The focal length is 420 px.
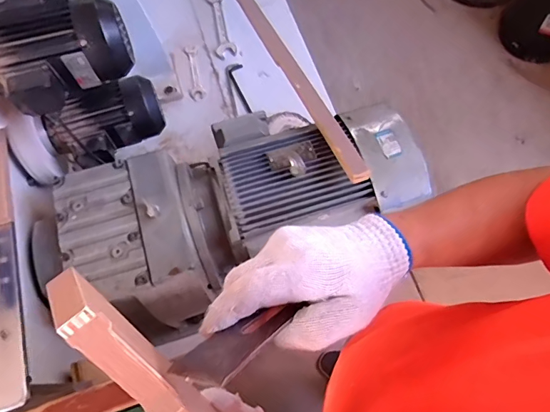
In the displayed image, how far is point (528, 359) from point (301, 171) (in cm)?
49.9

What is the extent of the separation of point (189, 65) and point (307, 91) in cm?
54.7

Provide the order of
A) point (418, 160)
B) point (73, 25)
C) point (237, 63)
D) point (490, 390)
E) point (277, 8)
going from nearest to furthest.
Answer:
point (490, 390), point (73, 25), point (418, 160), point (237, 63), point (277, 8)

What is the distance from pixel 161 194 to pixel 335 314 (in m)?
0.482

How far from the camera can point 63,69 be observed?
2.059ft

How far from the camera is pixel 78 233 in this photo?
2.230 feet

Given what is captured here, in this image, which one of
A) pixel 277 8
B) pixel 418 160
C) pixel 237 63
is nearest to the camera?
pixel 418 160

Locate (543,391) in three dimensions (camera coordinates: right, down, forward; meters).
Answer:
(0.151, 0.104, 0.226)

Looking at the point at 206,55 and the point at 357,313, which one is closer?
the point at 357,313

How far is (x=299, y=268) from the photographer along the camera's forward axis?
29.1 centimetres

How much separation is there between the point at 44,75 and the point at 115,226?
0.240 meters

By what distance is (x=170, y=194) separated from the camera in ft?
2.312

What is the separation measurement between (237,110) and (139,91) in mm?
390

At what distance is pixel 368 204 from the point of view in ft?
2.395

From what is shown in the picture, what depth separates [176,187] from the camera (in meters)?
0.715

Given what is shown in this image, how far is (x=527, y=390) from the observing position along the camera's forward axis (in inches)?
9.25

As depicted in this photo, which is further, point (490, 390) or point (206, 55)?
point (206, 55)

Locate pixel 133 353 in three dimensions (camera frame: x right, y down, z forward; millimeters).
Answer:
(-80, 84, 239)

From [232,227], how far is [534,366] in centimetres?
51.5

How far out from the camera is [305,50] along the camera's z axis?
128.5cm

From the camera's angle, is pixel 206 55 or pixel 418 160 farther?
pixel 206 55

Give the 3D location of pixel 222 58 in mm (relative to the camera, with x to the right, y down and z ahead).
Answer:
(-153, -439, 1245)

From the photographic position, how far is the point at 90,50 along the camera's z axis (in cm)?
61.7
